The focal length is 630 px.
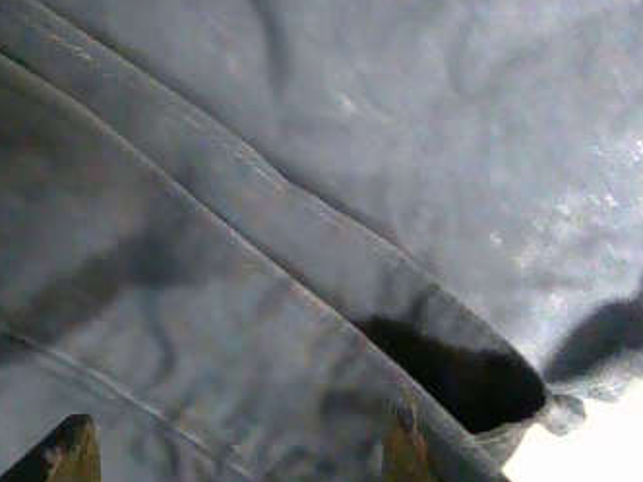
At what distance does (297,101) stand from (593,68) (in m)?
0.087

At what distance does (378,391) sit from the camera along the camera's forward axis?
6.46 inches

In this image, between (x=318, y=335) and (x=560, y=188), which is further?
(x=560, y=188)

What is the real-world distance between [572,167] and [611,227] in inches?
1.04

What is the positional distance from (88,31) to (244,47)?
1.41 inches

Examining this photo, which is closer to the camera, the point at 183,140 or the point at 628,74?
the point at 183,140

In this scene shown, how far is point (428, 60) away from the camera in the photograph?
16.5 centimetres

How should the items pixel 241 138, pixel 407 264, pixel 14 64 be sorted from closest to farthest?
pixel 14 64, pixel 241 138, pixel 407 264

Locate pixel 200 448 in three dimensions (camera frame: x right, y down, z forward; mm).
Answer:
(-33, 56, 167)

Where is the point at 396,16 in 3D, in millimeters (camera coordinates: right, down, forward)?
(18, -55, 158)

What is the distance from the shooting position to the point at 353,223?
16.9 centimetres

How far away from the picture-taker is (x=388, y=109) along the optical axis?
0.166 metres

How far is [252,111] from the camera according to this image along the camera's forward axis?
15.0 centimetres

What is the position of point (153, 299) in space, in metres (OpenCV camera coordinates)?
(-0.041, 0.014, 0.150)

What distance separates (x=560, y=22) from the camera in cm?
17.5

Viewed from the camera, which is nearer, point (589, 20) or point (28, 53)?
point (28, 53)

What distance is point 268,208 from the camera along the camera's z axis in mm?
159

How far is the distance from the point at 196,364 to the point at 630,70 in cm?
14.5

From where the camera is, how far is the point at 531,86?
179mm

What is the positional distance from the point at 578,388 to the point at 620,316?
27 millimetres

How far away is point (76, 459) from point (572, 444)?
7.89 inches

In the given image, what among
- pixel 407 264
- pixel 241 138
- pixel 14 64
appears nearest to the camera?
pixel 14 64

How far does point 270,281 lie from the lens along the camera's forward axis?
15.3cm
